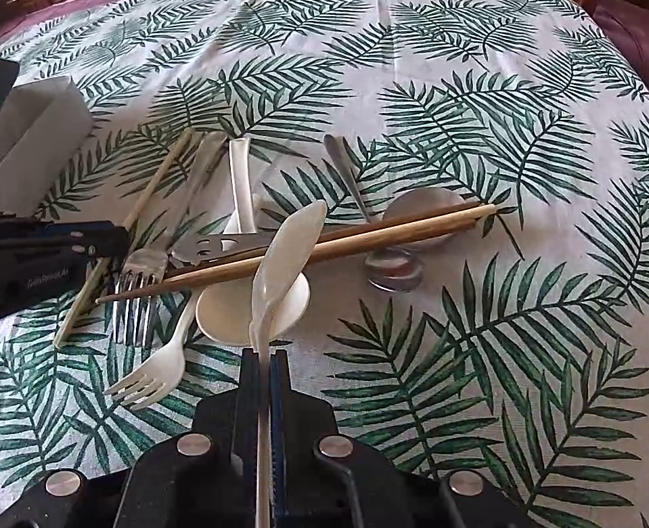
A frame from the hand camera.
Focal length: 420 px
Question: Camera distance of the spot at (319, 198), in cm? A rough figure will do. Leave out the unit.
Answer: 25

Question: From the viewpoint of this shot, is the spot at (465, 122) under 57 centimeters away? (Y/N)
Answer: Y

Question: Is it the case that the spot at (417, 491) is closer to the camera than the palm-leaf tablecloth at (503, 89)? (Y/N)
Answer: Y

